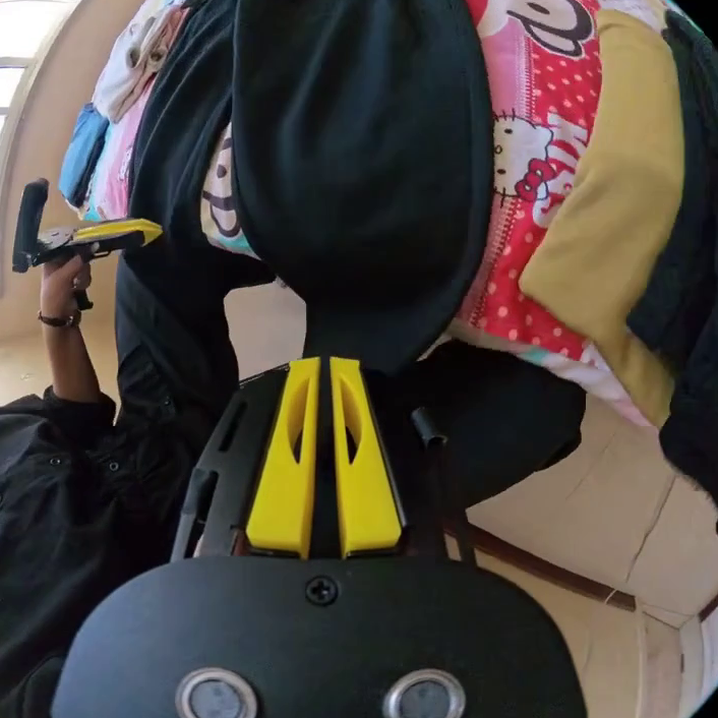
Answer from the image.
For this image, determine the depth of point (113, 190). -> I'd estimate 17.0 in.
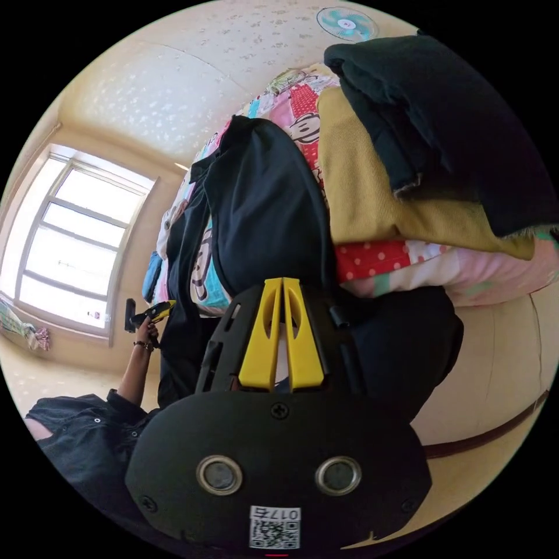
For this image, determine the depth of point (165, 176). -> I'd estimate 58.3 in.
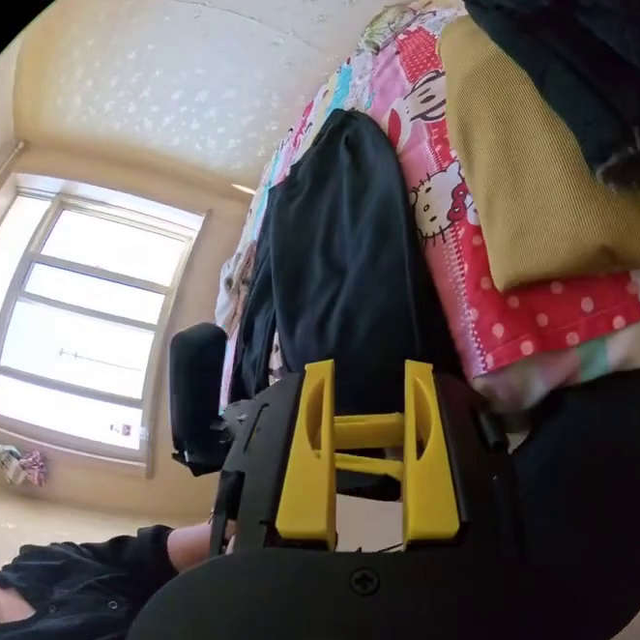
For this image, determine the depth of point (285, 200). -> I'd estimate 24.9 in.
